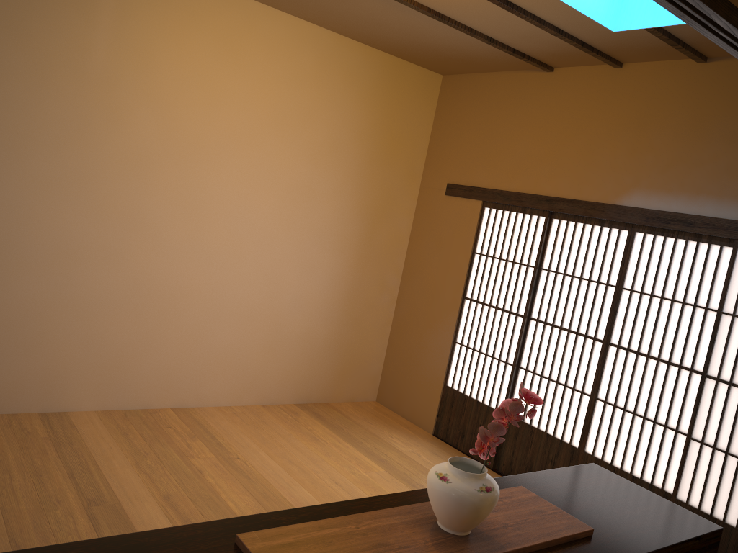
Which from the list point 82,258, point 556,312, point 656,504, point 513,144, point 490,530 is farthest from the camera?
point 513,144

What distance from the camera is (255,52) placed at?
15.3 feet

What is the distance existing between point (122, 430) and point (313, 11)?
3.18 m

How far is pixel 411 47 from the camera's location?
5016 millimetres

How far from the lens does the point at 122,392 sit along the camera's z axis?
14.9ft

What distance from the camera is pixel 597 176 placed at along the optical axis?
4405 millimetres

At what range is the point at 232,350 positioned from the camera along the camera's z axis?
197 inches

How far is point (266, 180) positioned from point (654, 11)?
301cm

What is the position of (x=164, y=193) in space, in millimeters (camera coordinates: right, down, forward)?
(-1431, -453, 4474)

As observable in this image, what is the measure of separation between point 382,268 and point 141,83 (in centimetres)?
255

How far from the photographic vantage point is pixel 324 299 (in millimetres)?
5445

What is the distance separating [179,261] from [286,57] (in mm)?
1729

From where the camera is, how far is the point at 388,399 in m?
5.86

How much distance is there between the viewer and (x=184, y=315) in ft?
15.5

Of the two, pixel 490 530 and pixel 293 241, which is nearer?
pixel 490 530

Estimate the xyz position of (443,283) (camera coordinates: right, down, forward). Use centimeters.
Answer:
(64, 22, 547)

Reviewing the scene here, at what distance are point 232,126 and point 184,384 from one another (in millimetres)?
1962

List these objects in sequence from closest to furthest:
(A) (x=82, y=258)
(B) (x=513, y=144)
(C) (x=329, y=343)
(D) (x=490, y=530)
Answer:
(D) (x=490, y=530) → (A) (x=82, y=258) → (B) (x=513, y=144) → (C) (x=329, y=343)

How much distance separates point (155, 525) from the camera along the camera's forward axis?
3.19 metres

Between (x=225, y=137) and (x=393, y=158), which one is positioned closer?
(x=225, y=137)

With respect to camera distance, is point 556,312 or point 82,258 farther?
point 556,312

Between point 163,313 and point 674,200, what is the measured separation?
3.52 meters

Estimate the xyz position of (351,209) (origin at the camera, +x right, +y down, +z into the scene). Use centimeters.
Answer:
(-15, -42, 544)
